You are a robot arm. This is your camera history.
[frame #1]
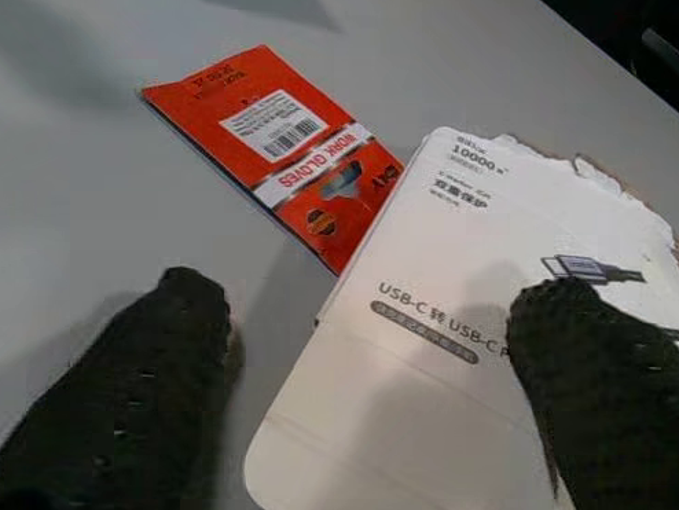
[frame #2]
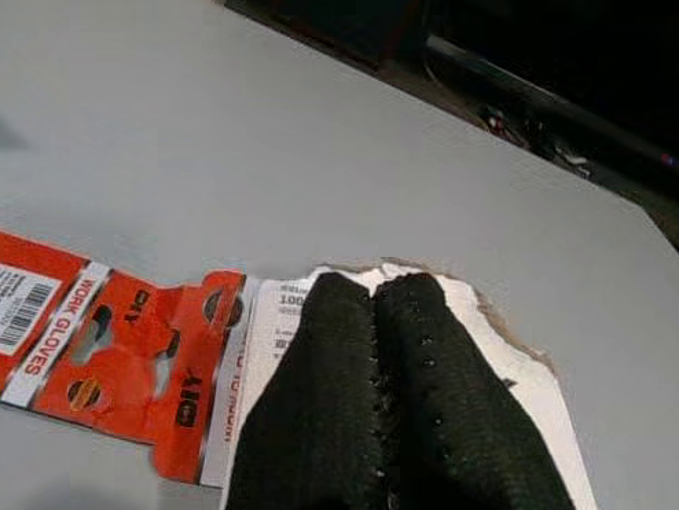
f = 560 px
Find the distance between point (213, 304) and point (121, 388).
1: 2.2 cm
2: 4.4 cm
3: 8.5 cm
2: 4.4 cm
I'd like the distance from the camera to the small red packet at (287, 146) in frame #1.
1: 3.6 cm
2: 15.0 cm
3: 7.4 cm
2: 15.0 cm
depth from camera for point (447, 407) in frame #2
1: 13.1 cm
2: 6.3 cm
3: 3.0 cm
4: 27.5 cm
2: 6.3 cm
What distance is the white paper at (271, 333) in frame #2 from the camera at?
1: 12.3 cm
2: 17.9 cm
2: 17.9 cm
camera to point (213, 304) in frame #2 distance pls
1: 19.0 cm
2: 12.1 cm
1: 19.0 cm
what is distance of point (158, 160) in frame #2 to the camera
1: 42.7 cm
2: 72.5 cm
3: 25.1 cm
3: 25.1 cm
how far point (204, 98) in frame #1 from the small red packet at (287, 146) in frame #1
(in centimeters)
2.5 cm.
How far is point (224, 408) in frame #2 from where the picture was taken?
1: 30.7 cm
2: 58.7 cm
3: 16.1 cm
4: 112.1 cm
3: 16.1 cm
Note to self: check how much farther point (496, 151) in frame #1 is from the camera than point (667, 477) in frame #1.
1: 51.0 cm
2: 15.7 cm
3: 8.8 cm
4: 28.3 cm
3: 8.8 cm
